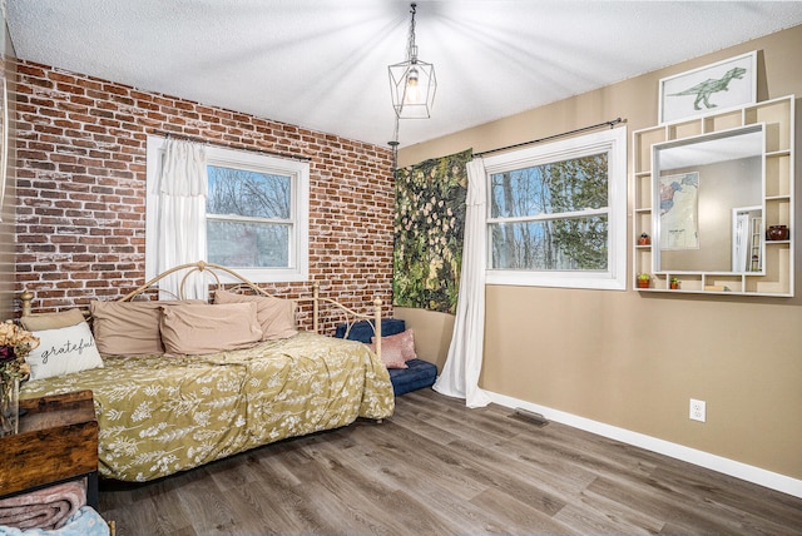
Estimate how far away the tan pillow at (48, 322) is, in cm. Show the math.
Opposite edges: (21, 324), (84, 316)
True size ≈ 38.5 cm
Apparent size = √((84 − 21)² + (324 − 316)²) = 64 px
Focal length ≈ 420 px
Depth = focal length × true size ÷ apparent size = 420 × 38.5 ÷ 64 = 252.7 cm
